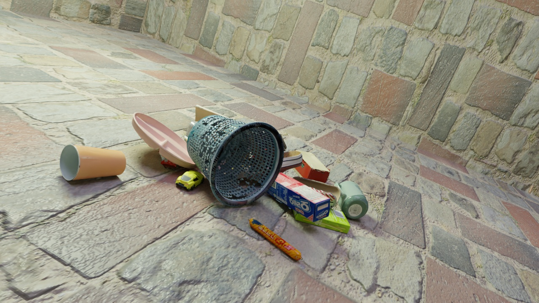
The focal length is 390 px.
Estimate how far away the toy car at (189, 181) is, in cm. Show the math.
Edge pixels: (179, 186), (200, 172)
Physical span parallel to the image plane ~ 6.5 cm
Span in pixels = sqrt((200 - 179)**2 + (186 - 172)**2) = 25 px
Distance from the camera = focal length * physical span / span in pixels = 390 * 6.5 / 25 = 101.4 cm
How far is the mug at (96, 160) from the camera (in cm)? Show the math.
Edge pixels: (59, 162), (126, 162)
Physical span parallel to the image plane ~ 14.9 cm
Span in pixels = 126 - 59 = 67 px
Distance from the camera = focal length * physical span / span in pixels = 390 * 14.9 / 67 = 86.7 cm
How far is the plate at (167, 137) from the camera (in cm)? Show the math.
Edge pixels: (132, 116), (195, 166)
Physical span parallel to the image plane ~ 22.8 cm
Span in pixels = sqrt((195 - 132)**2 + (166 - 116)**2) = 80 px
Distance from the camera = focal length * physical span / span in pixels = 390 * 22.8 / 80 = 111.2 cm
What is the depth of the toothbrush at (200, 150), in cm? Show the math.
Edge pixels: (203, 134), (203, 172)
Physical span parallel to the image plane ~ 11.6 cm
Span in pixels = 172 - 134 = 38 px
Distance from the camera = focal length * physical span / span in pixels = 390 * 11.6 / 38 = 119.1 cm
